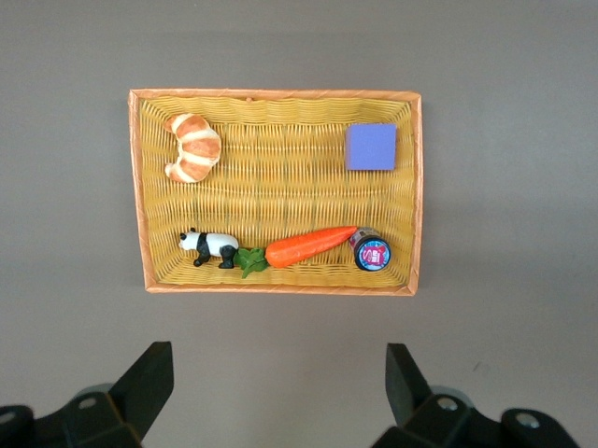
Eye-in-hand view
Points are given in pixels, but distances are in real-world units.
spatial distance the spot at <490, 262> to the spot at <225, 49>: 529 mm
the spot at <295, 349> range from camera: 604 mm
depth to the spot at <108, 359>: 609 mm
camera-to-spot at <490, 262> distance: 581 mm
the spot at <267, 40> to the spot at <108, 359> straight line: 578 mm
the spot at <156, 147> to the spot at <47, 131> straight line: 185 mm
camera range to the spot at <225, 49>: 537 mm
